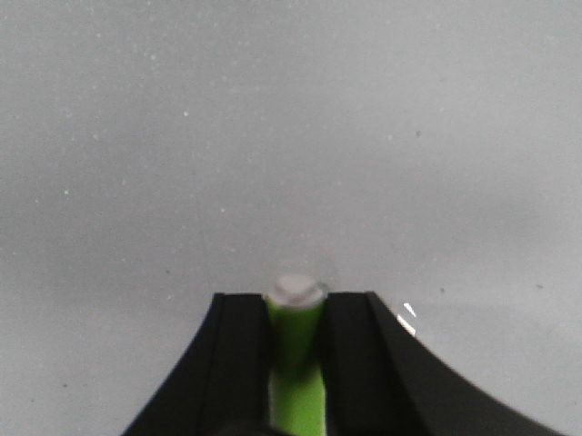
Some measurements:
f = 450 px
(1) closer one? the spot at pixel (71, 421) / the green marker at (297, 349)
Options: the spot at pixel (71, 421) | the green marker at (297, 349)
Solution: the green marker at (297, 349)
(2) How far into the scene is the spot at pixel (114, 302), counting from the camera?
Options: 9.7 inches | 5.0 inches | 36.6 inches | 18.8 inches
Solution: 5.0 inches
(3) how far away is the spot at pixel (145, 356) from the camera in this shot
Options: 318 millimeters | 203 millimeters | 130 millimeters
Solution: 130 millimeters
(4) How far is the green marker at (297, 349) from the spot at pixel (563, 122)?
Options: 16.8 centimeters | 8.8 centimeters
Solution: 8.8 centimeters
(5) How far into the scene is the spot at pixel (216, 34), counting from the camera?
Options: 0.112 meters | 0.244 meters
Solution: 0.112 meters
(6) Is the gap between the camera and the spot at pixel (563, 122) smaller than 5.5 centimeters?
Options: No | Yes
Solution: No
